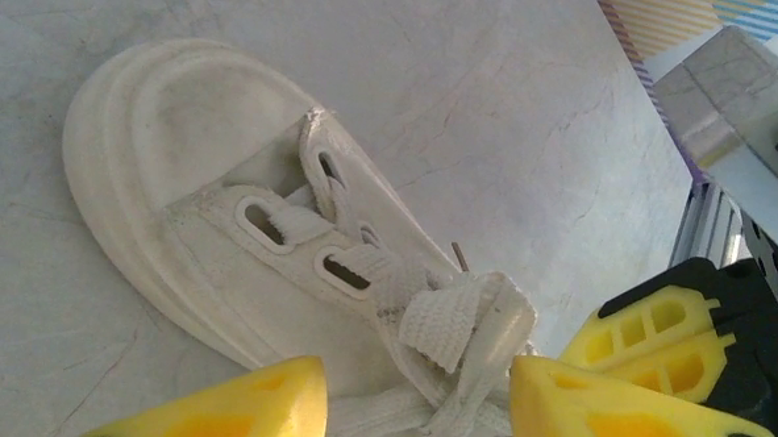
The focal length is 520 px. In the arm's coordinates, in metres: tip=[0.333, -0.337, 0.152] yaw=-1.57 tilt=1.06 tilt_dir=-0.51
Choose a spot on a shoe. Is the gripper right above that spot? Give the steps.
Shoe: pixel (220, 187)
Where the gripper would land: (177, 398)
Gap right in the image ≈ -0.013 m, ignoring height (the point only appears right of the landing spot because of the viewpoint)
Gap up in the image ≈ 0.062 m
Image right, in the arm's axes = (cos(yaw), sin(yaw)) = (cos(-1.57), sin(-1.57)) = (0.001, -1.000)
Image up, in the arm's axes = (-sin(yaw), cos(yaw)) = (1.000, 0.001)
Move = gap right × image right + gap up × image up = -0.013 × (0.001, -1.000) + 0.062 × (1.000, 0.001) = (0.062, 0.013) m
Goal = tip + move = (0.333, -0.337) + (0.062, 0.013) = (0.395, -0.324) m
Distance to move = √(0.062² + 0.013²) = 0.063 m
Lined up (within 0.02 m)? 0.063 ≥ 0.02, so no
